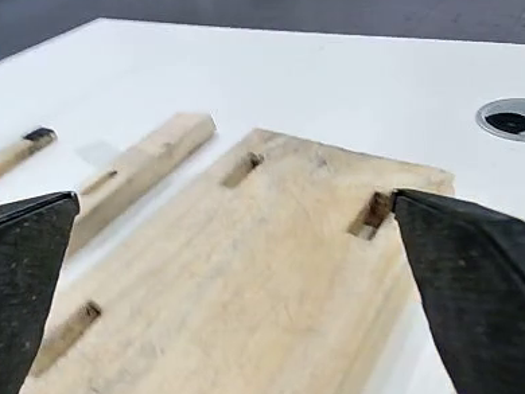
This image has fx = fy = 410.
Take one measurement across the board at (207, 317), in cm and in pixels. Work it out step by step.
Physical size ≈ 14.0 cm
Opposite edges: (93, 271), (365, 382)
Size in the image = √((365 - 93)² + (382 - 271)²) = 294 px
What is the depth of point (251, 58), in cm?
47.6
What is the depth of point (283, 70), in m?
0.435
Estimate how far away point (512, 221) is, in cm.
7.0
